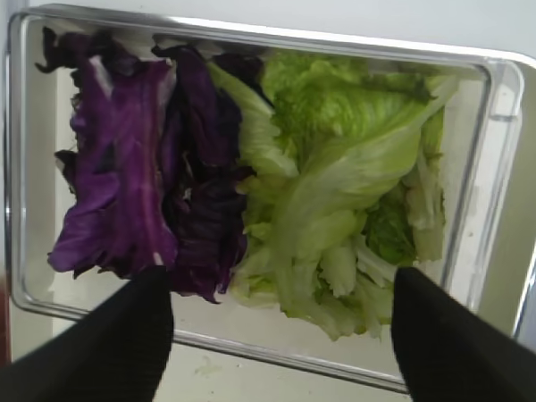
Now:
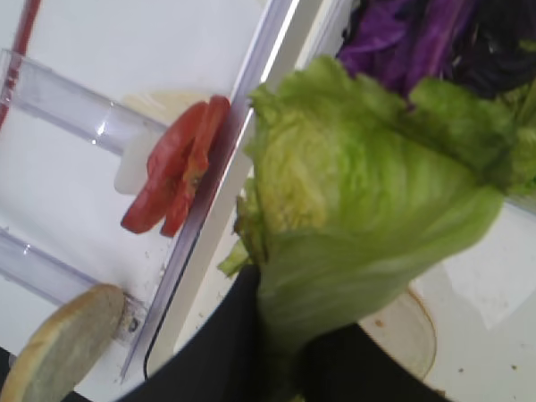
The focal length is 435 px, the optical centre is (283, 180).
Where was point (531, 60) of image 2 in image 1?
[241, 187]
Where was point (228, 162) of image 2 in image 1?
[14, 344]
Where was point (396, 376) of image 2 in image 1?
on the gripper
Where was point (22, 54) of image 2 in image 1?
out of view
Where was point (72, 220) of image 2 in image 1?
out of view
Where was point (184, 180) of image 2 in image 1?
out of view
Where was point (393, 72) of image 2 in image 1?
[121, 227]
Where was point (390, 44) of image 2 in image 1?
[109, 199]
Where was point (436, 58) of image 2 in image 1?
[148, 208]
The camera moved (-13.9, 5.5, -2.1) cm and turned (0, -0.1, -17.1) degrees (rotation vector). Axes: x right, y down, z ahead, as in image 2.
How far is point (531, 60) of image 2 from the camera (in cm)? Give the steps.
Same point in image 1: (241, 187)
Lens distortion: small
Without the rotation = (241, 187) rotated by (0, 0.1, 17.1) degrees = (242, 174)
Shift in x = 242 - 531 = -289 px
Pixels from centre = 242 - 283 = -41 px
Depth = (focal length × move right - pixels from centre × move ahead) / shift = (435 × (-13.9) - (-41) × (-2.1)) / (-289) = (-6046.5 - 86.1) / (-289) = -6132.6 / (-289) = 21.2 cm
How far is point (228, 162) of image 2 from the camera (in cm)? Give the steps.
Same point in image 1: (14, 344)
Lens distortion: small
Without the rotation = (14, 344) rotated by (0, 0.1, 17.1) degrees = (-21, 258)
Shift in x = -21 - 228 = -249 px
Pixels from centre = -21 - 283 = -304 px
Depth = (focal length × move right - pixels from centre × move ahead) / shift = (435 × (-13.9) - (-304) × (-2.1)) / (-249) = (-6046.5 - 638.4) / (-249) = -6684.9 / (-249) = 26.8 cm
